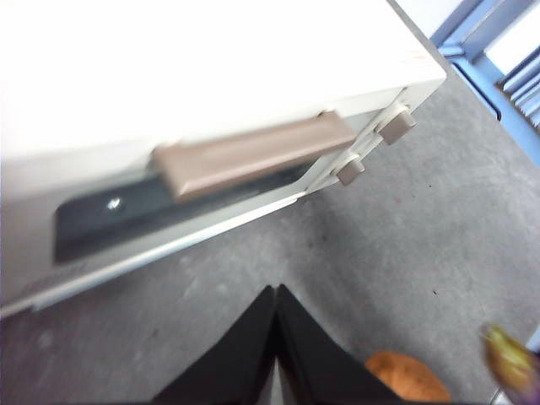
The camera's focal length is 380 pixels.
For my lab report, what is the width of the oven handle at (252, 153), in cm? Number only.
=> 2.7
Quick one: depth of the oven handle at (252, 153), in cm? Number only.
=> 20.7
